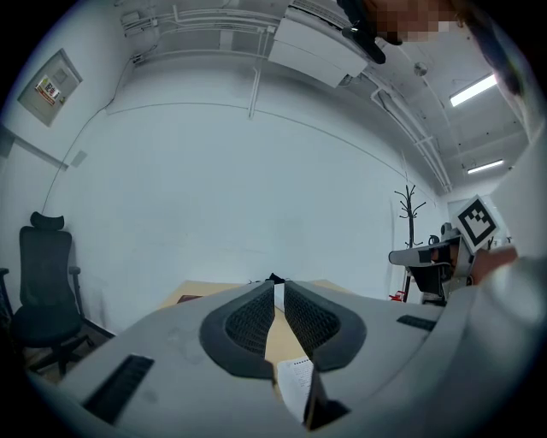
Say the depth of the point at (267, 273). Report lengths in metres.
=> 0.814 metres
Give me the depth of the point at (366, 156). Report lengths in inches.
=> 50.1 inches
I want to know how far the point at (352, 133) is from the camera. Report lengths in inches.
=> 49.5 inches
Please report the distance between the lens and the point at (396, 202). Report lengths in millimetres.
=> 1379 millimetres
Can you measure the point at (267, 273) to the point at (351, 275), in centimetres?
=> 77.7 centimetres
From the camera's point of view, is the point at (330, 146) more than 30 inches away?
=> yes
